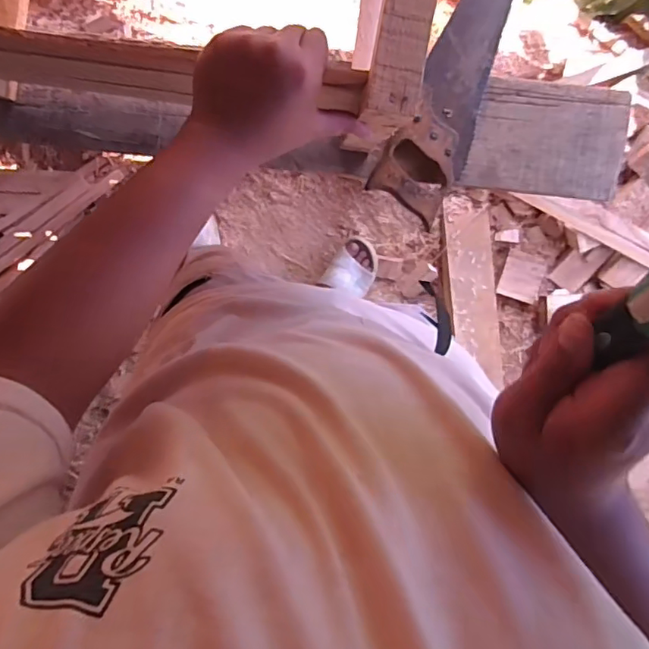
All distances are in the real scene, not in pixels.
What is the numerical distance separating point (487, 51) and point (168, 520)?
2.331 ft

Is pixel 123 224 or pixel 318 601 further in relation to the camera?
pixel 123 224

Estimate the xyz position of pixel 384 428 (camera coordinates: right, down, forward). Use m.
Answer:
(0.036, 0.058, 0.322)

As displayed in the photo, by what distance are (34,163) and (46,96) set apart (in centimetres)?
69.2

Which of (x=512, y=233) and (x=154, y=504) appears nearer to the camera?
(x=154, y=504)

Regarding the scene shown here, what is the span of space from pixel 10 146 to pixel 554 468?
4.571 feet

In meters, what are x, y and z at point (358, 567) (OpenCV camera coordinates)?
(0.015, 0.099, 0.237)

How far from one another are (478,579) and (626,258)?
1.301 meters

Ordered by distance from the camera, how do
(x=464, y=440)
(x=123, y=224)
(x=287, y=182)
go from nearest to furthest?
(x=464, y=440) < (x=123, y=224) < (x=287, y=182)

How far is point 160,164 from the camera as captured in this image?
1.286ft

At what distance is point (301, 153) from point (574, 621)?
62.3 cm

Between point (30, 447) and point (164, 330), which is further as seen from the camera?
point (164, 330)

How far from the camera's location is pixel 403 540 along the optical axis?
0.840ft

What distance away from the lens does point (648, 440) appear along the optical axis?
257 mm

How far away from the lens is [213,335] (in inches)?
21.00

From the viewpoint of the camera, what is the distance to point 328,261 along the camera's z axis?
1.378 meters

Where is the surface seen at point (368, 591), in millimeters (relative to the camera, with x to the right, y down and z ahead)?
(18, 105, 229)

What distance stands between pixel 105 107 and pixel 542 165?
2.007ft

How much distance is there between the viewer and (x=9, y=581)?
0.221 metres

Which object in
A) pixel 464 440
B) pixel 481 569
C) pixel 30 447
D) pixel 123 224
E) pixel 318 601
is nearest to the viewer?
pixel 318 601

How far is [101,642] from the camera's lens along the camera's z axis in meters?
0.192

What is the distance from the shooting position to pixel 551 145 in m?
0.735

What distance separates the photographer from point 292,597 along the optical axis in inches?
8.49
